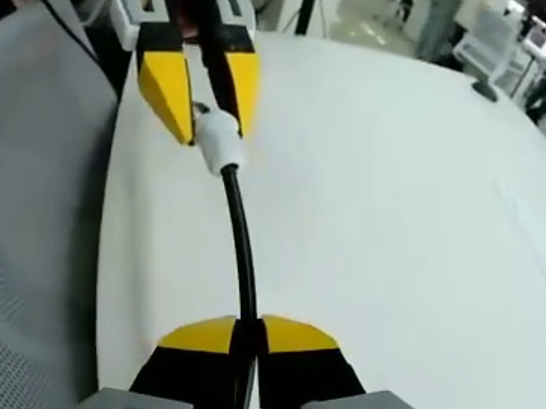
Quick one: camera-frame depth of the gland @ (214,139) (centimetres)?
approx. 14.6 cm
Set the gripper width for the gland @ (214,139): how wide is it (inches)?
approx. 0.7 in
